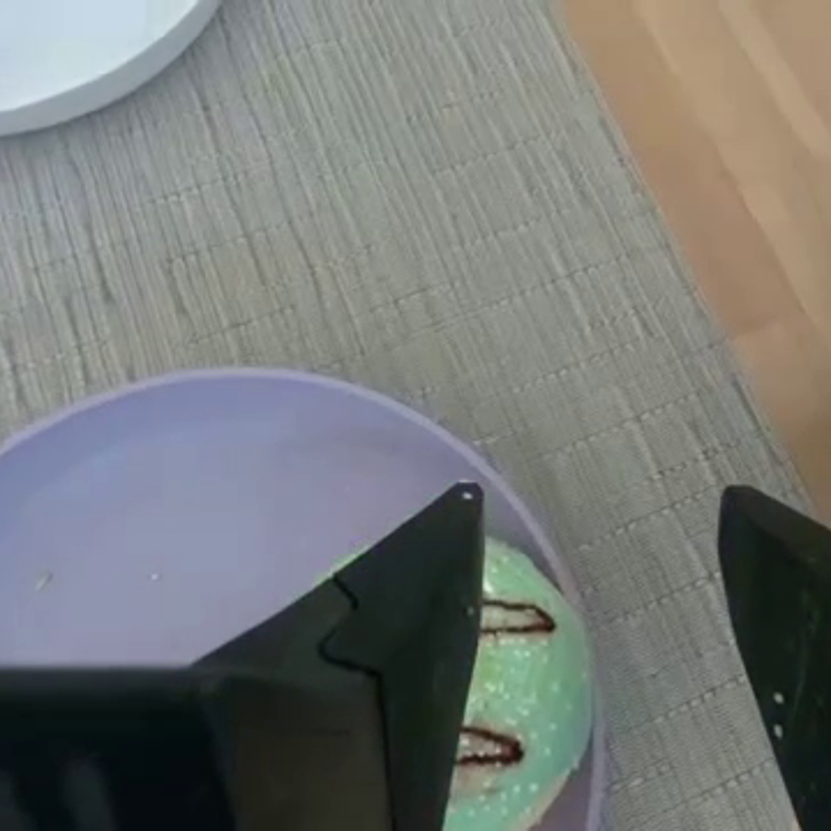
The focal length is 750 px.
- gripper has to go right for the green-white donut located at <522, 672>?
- no
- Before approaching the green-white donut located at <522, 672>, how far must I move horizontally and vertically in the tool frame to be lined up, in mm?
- left by 13 millimetres, down by 62 millimetres
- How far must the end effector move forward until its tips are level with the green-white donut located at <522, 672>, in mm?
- about 49 millimetres
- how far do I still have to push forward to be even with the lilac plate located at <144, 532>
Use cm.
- about 9.9 centimetres
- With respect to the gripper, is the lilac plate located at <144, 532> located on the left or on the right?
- left
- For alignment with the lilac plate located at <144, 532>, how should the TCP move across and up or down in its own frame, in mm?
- left by 125 millimetres, down by 53 millimetres
